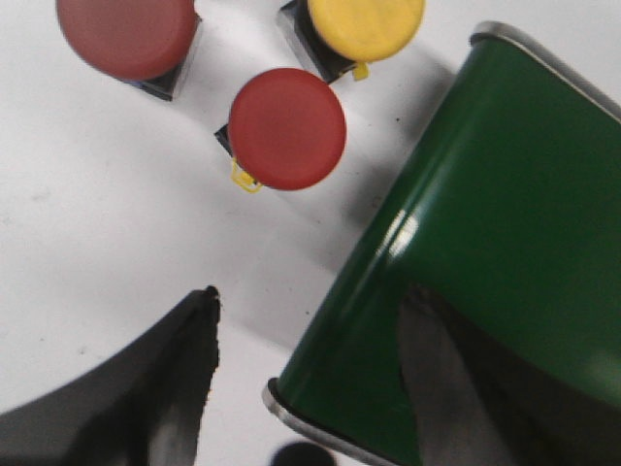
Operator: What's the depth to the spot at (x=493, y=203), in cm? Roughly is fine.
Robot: Roughly 18cm.
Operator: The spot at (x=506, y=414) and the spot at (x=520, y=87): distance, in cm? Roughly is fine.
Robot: approx 14cm
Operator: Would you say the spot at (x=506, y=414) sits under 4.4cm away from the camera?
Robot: nope
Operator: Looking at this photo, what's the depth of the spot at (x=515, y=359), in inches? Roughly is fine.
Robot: About 3in from the camera.
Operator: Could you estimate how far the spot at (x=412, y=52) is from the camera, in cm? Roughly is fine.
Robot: Approximately 23cm.
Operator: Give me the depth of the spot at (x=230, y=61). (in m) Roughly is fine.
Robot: The depth is 0.22m.
